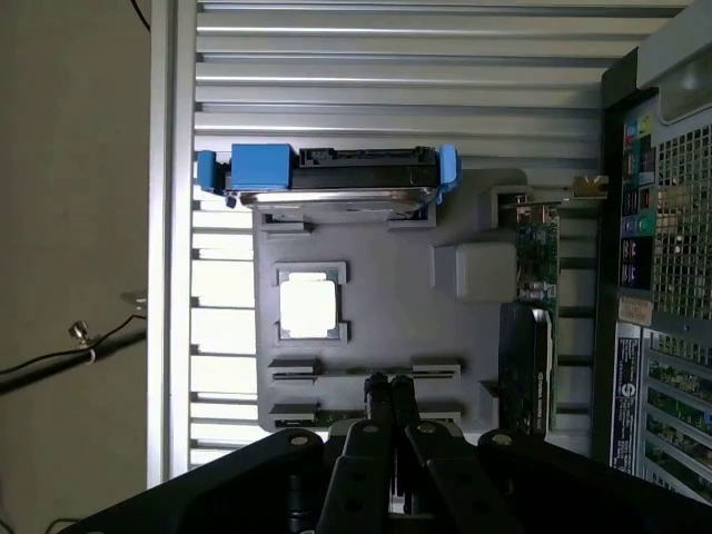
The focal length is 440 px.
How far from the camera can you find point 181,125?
35.6cm

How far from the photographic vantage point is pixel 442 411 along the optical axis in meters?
0.343

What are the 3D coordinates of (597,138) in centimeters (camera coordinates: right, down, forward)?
(19.1, -10.5, 34.2)

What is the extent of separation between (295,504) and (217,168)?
5.78 inches

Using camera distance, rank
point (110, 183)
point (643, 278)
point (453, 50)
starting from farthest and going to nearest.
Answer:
point (110, 183), point (453, 50), point (643, 278)

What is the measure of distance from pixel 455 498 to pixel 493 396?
10.21 inches

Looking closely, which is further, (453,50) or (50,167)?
(50,167)

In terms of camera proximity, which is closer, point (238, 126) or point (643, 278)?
point (643, 278)

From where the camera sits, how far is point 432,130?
350mm

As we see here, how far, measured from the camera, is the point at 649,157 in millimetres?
296

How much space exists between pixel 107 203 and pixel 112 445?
669 millimetres

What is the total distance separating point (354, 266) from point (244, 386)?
0.441ft

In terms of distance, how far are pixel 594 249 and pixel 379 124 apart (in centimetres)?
19.8

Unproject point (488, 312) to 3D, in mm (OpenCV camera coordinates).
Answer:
(105, 31, 342)

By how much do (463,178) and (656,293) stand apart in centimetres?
15.4

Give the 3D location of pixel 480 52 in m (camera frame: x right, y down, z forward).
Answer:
(0.100, -0.175, 0.347)

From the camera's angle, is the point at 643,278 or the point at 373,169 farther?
the point at 643,278

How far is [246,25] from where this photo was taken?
1.158 ft

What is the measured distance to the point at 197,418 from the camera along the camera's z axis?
36.4 cm

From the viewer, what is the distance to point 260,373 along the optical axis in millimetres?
352

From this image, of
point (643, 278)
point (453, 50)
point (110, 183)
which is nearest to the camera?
point (643, 278)

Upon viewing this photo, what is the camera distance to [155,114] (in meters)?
0.353

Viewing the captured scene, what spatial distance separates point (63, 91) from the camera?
1.186 m
